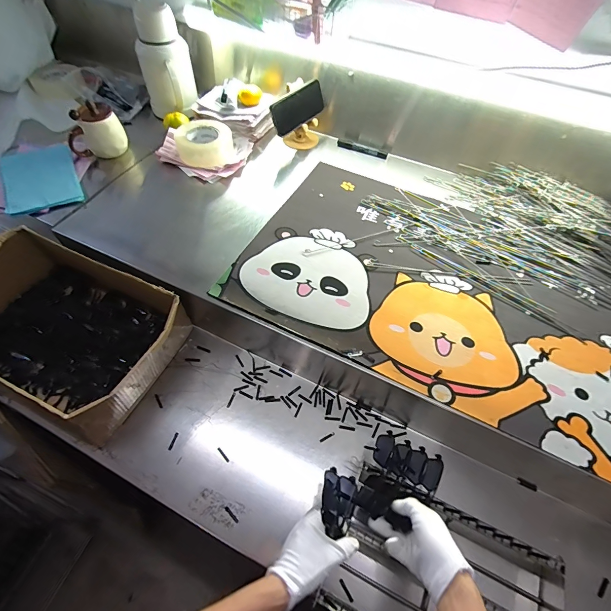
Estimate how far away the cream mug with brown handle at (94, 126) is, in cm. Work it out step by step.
Edges: (67, 139), (128, 139)
Real span ~ 14.3 cm
Span in pixels = 128 - 67 = 61 px
Focal length ~ 340 px
Depth = focal length * real span / span in pixels = 340 * 14.3 / 61 = 79.7 cm
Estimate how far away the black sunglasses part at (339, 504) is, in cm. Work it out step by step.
Edges: (342, 475), (334, 540)
Real span ~ 9.4 cm
Span in pixels = sqrt((342 - 334)**2 + (540 - 475)**2) = 65 px
Depth = focal length * real span / span in pixels = 340 * 9.4 / 65 = 49.2 cm
